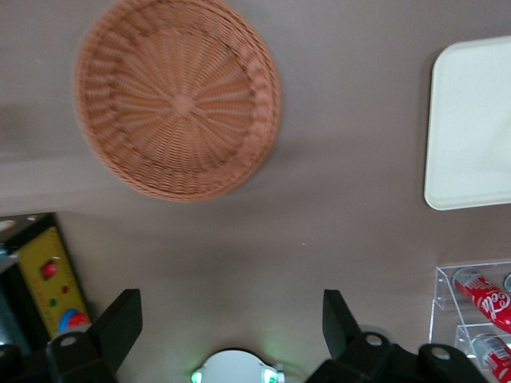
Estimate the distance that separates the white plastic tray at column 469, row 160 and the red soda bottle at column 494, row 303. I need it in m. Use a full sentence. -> Measured in 3D, the distance from the white plastic tray at column 469, row 160 to the red soda bottle at column 494, row 303 is 0.227 meters.
